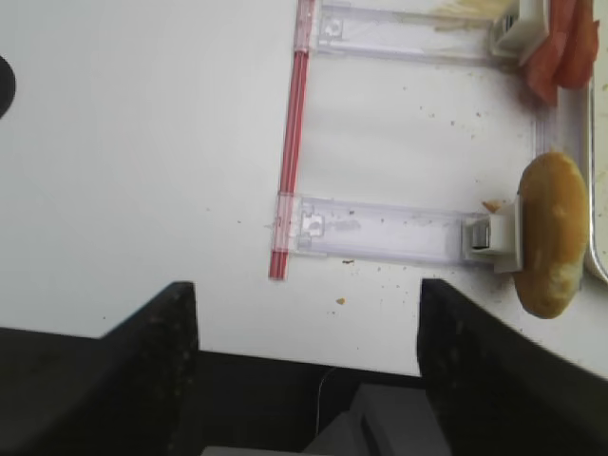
<question>What's the camera depth reading for the point at column 197, row 80?</question>
<answer>32.1 cm</answer>
<question>Where along the depth axis is the point at column 247, row 307, counting from the camera?</question>
<answer>29.5 cm</answer>
<question>What's the camera depth reading for the point at column 227, row 298?</question>
<answer>29.6 cm</answer>
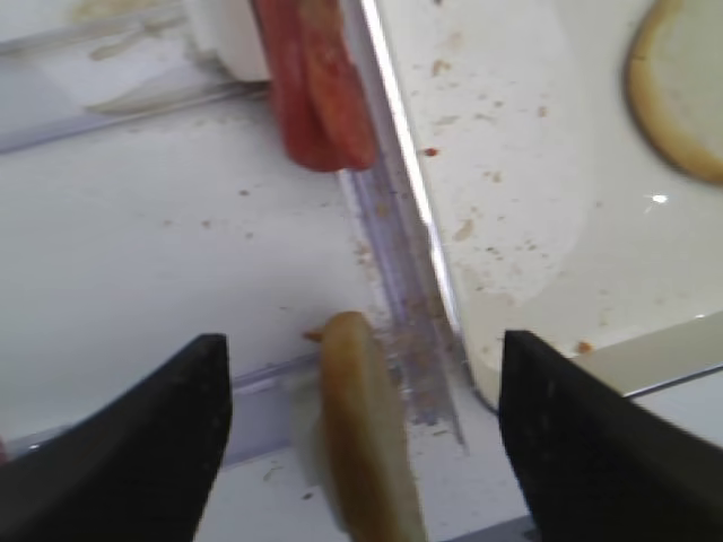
<question>What's the camera depth reading for the point at column 262, row 459?</question>
<answer>22.9 cm</answer>
<question>Where along the depth axis is the point at column 246, row 111, counting from the camera?</question>
<answer>20.1 cm</answer>
<question>What's the camera depth reading for the point at column 153, row 98?</question>
<answer>19.5 cm</answer>
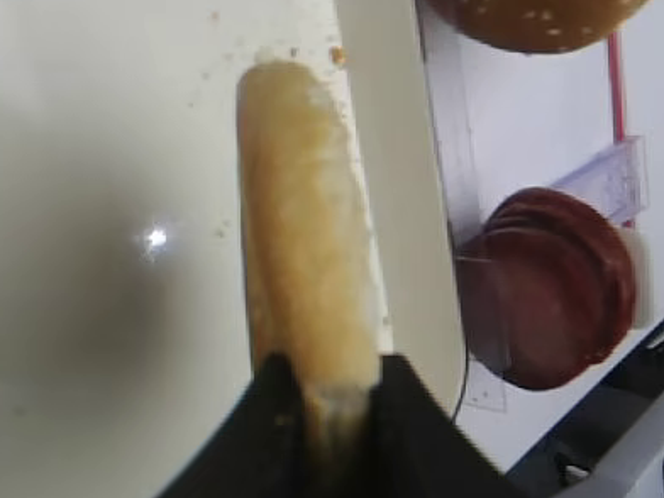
<question>What's the camera depth reading for the point at column 531, row 380?</question>
<answer>28.5 cm</answer>
<question>Where along the depth axis is the point at column 104, row 431, counting from the camera?</question>
<answer>20.6 cm</answer>
<question>What's the camera depth reading for the point at column 658, row 53?</question>
<answer>43.6 cm</answer>
